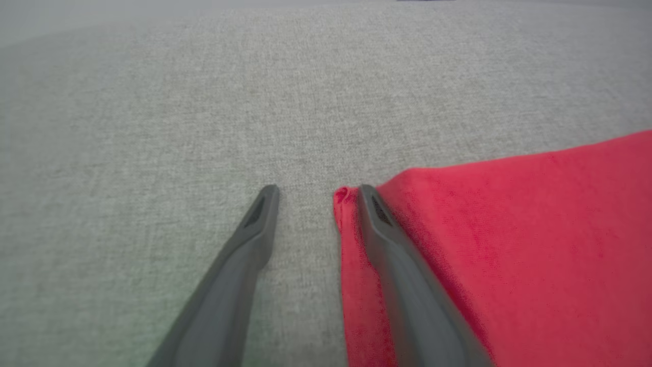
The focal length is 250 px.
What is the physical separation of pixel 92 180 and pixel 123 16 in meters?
0.153

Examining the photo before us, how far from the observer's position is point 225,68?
0.139 meters

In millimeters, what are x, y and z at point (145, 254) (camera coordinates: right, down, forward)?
(-65, 28, 89)

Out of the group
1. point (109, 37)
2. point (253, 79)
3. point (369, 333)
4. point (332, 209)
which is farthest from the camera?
point (109, 37)

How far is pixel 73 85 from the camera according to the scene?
0.137 metres

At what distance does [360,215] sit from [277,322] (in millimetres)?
45

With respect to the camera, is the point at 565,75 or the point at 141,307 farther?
the point at 565,75

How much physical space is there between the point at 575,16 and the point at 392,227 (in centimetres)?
23.6

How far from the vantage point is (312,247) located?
90mm

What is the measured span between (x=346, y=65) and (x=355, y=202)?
0.271 feet

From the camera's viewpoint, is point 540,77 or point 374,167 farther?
point 540,77

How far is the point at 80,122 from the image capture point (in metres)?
0.121

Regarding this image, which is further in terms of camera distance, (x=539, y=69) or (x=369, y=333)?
(x=539, y=69)

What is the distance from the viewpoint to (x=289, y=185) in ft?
0.334

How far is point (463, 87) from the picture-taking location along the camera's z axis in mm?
130

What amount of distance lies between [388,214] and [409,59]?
0.100m

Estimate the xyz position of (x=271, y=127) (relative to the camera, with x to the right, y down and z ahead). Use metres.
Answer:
(-0.025, -0.023, 0.117)

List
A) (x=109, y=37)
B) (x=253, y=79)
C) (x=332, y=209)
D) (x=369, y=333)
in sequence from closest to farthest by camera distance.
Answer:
(x=369, y=333)
(x=332, y=209)
(x=253, y=79)
(x=109, y=37)

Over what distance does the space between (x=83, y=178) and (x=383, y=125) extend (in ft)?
0.445

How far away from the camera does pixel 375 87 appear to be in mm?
129

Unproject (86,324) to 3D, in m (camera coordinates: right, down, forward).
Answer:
(-0.079, 0.049, 0.078)

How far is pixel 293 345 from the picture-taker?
0.249 feet

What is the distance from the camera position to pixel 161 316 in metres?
0.080
